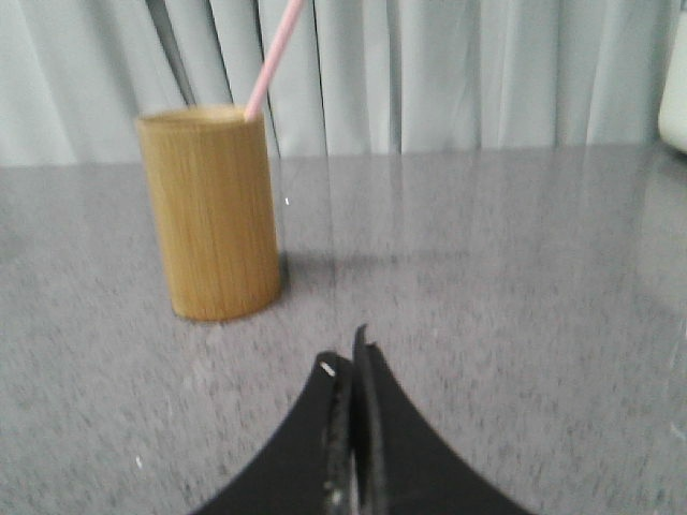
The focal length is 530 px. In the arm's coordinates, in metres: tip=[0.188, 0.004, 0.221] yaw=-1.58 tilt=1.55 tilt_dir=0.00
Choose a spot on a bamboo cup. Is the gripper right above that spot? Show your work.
Bamboo cup: pixel (204, 155)
Going straight down, the gripper lands: below the image
Gap right in the image ~ -0.085 m
Gap up in the image ~ 0.219 m
Image right, in the arm's axes = (cos(yaw), sin(yaw)) = (cos(-1.58), sin(-1.58)) = (-0.009, -1.000)
Image up, in the arm's axes = (-sin(yaw), cos(yaw)) = (1.000, -0.009)
Move = gap right * image right + gap up * image up = -0.085 * (-0.009, -1.000) + 0.219 * (1.000, -0.009) = (0.220, 0.083) m
New position = tip + move = (0.188, 0.004) + (0.220, 0.083) = (0.408, 0.087) m
Distance to move = sqrt(0.220**2 + 0.083**2) = 0.235 m
Lined up (within 0.02 m)? 0.235 >= 0.02, so no
